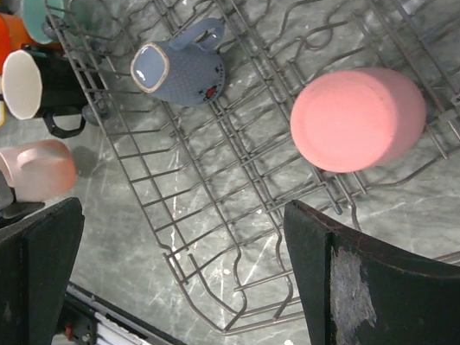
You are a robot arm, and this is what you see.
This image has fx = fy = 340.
- To find the pink mug at 357,118 in the image after spotting the handle at 211,23, should I look left or right?
= right
- Printing this photo line by line beginning at the top, would the pink mug at 357,118 start printing later than the handle at 211,23?
= yes
- To separate the pink mug at 357,118 from the gripper, is it good advice to move the pink mug at 357,118 toward the camera image's left?
= no
- Taking the top-left corner as the origin, which would have the maximum y pixel coordinate, the handle at 211,23 or the pink mug at 357,118?
= the pink mug
